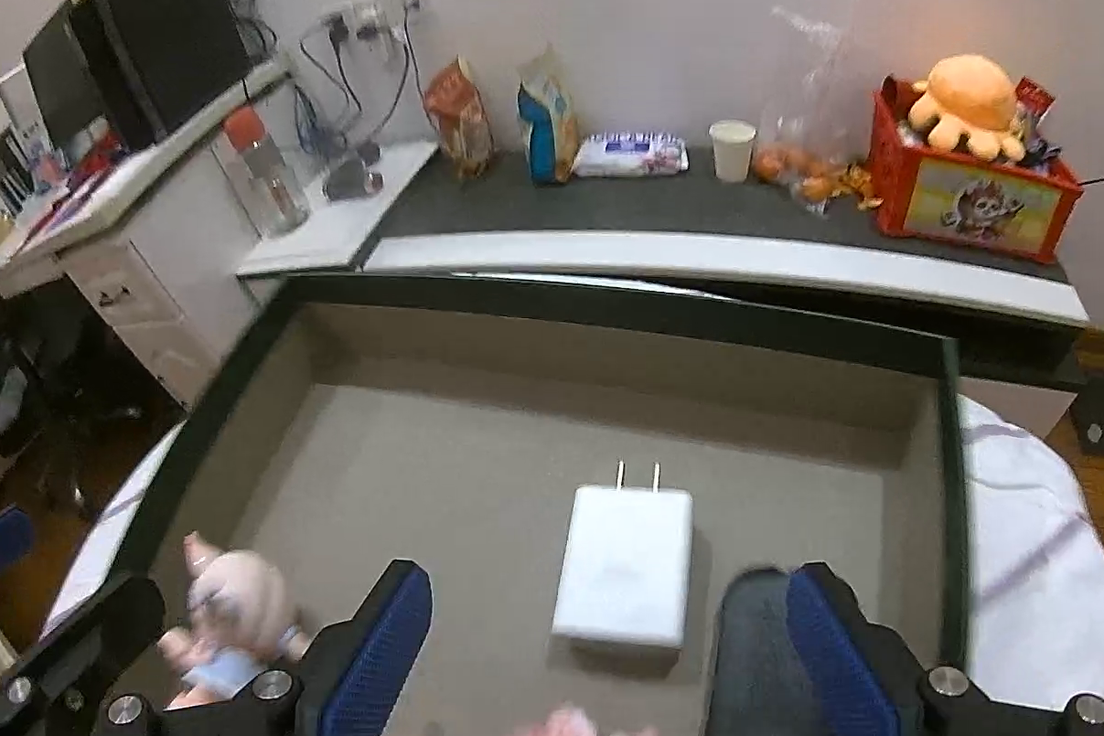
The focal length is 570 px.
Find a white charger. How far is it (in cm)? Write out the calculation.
Location: (628, 542)
Endpoints: (566, 547), (690, 560)
Size in pixels = √((690 - 566)² + (560 - 547)²) = 125 px
Real size ≈ 3.9 cm
Distance from the camera = focal length × real size / size in pixels = 570 × 3.9 / 125 = 17.8 cm
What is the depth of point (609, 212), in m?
0.844
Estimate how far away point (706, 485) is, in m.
0.206
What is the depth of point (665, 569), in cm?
16.7
